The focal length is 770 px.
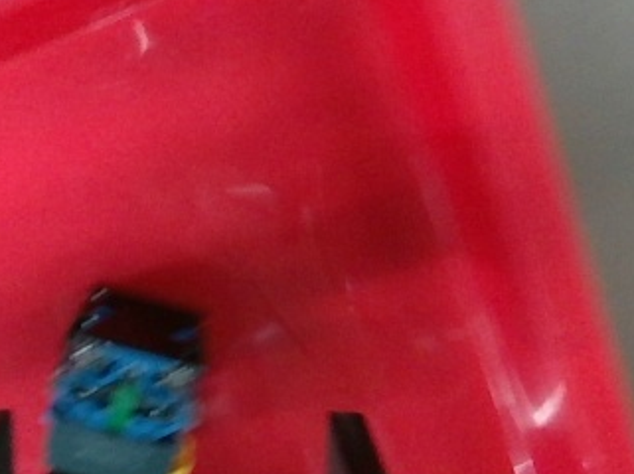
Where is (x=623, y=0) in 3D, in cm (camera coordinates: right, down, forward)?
(7.5, -5.9, 19.4)

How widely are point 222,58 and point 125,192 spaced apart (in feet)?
0.142

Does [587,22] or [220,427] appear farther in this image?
[220,427]

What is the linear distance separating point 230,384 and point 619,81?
131 mm

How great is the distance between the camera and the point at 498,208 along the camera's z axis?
19.1 centimetres

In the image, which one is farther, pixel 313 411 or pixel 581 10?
pixel 313 411

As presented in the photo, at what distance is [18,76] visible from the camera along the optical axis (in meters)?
0.178

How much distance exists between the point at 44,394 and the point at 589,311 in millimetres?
147

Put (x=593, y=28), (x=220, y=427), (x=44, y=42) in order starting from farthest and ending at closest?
(x=220, y=427) > (x=593, y=28) > (x=44, y=42)

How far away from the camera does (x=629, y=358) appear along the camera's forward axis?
0.235m

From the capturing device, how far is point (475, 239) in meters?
0.206

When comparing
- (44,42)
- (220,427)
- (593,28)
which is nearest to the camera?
(44,42)

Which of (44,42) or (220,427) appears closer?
(44,42)

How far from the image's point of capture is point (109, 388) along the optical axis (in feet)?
0.598

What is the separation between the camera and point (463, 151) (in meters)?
0.190

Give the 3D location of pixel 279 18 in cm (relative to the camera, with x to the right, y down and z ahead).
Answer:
(-0.9, -5.3, 18.1)

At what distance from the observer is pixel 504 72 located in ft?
0.555

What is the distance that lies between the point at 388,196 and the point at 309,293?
34mm

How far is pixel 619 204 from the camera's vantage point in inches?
8.47

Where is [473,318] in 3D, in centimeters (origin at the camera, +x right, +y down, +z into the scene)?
(4.2, 2.2, 22.1)

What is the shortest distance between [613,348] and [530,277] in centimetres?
5.3

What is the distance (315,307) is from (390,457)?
0.055 metres

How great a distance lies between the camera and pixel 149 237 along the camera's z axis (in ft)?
0.657
